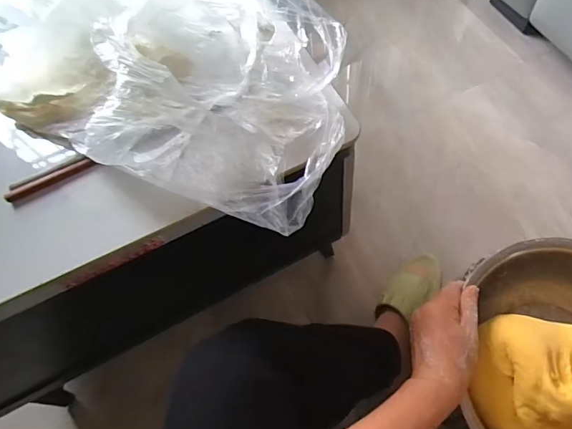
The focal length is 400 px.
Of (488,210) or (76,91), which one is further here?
(488,210)

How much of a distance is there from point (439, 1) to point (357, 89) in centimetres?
43.2

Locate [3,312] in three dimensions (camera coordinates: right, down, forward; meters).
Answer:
(-0.239, 0.081, 0.388)

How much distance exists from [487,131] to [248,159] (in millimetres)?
706

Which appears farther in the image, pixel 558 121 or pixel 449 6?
pixel 449 6

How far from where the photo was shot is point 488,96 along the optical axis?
90.3 centimetres

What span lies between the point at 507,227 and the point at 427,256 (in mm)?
222

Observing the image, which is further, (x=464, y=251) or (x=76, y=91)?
(x=464, y=251)

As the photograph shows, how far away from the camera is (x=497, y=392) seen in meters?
0.415

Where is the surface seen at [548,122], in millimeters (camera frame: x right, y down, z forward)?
(621, -216, 872)

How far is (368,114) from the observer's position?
2.927ft

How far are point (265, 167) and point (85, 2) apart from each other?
0.245 metres

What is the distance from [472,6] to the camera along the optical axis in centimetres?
108.7

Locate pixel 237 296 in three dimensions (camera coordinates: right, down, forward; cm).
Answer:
(-8.6, 15.0, 78.8)

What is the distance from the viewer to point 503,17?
1.045 metres

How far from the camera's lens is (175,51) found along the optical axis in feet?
1.588

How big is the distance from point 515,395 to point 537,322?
0.076 meters

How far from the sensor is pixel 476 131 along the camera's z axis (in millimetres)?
885

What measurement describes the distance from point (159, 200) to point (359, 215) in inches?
17.07

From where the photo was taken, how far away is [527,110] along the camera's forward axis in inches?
34.95

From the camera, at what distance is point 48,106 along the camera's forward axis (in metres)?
0.444

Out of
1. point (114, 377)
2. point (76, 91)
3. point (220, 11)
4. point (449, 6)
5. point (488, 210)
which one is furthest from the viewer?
point (449, 6)

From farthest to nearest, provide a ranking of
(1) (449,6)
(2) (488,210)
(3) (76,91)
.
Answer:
(1) (449,6) → (2) (488,210) → (3) (76,91)
